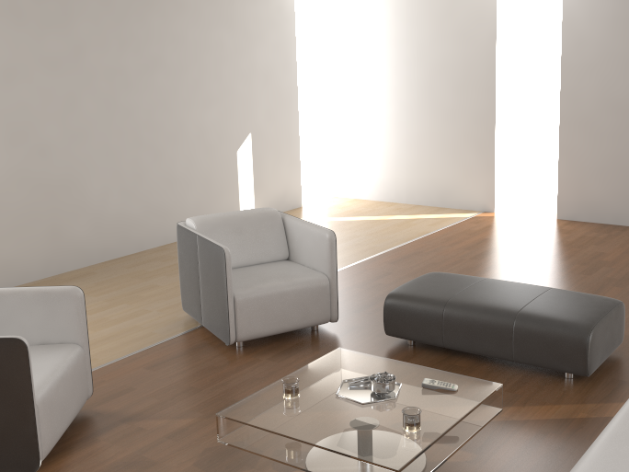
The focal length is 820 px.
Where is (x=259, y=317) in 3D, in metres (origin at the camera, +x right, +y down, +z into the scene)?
(-0.33, 0.50, 5.00)

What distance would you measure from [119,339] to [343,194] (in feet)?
16.6

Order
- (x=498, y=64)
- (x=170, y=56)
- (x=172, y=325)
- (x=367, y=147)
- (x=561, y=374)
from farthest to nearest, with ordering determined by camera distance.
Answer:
(x=367, y=147)
(x=498, y=64)
(x=170, y=56)
(x=172, y=325)
(x=561, y=374)

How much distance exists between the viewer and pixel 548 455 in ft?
11.8

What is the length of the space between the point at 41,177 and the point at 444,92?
171 inches

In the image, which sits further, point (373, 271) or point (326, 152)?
point (326, 152)

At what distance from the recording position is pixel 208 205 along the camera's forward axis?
8238mm

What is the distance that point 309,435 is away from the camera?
10.6ft

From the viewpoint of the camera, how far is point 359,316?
557cm

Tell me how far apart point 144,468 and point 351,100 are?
6.61 meters

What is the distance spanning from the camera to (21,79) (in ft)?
21.1

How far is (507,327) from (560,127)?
13.9 feet

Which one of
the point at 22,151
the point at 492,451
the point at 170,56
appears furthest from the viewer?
the point at 170,56

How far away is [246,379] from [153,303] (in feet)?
5.54

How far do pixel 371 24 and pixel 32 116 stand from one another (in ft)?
13.8

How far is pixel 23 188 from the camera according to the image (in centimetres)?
657

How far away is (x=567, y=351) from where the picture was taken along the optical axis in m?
4.27

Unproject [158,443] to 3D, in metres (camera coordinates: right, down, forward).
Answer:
(-0.73, 0.97, 3.89)

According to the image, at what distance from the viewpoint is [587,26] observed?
777 cm

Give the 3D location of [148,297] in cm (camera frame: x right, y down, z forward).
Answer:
(-124, 46, 618)

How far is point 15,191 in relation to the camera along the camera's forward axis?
6.51 meters

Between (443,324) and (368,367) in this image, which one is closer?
(368,367)
